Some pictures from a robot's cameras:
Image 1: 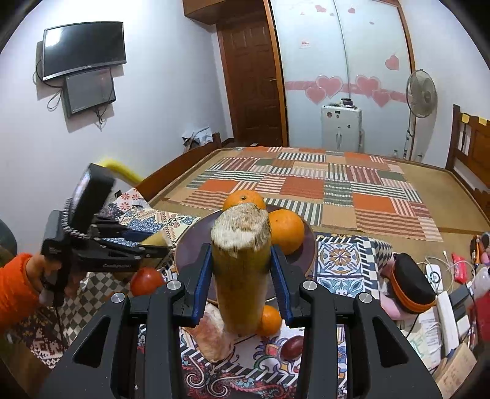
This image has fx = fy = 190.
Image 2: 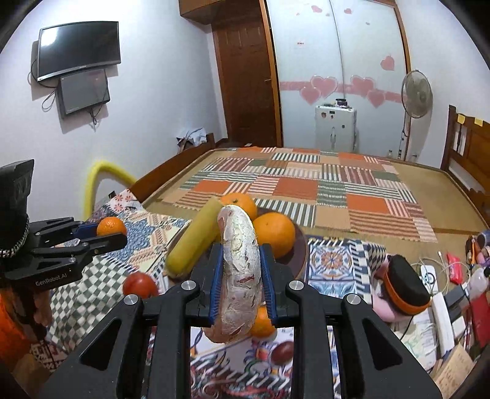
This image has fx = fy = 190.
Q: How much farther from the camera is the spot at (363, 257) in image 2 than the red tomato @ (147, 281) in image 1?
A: 1.3 inches.
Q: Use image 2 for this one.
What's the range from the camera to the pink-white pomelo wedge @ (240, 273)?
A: 4.0 inches.
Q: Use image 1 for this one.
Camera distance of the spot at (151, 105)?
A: 57.1 inches.
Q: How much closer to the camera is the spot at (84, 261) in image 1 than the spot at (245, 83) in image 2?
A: 85.2 inches.
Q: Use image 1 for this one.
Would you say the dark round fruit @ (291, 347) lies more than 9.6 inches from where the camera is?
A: No.
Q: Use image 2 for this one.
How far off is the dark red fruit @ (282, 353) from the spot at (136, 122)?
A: 69.2 inches.
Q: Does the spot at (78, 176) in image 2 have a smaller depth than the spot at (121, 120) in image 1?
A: Yes.
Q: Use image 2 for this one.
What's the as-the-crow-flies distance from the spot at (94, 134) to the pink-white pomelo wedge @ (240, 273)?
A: 58.8 inches.
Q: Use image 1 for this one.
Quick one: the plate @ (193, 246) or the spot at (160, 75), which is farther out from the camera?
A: The spot at (160, 75).
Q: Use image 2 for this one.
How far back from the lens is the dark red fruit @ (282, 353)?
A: 5.2 inches.
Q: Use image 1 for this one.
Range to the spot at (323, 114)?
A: 55.6 inches.
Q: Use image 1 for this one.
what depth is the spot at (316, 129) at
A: 71.4 inches.
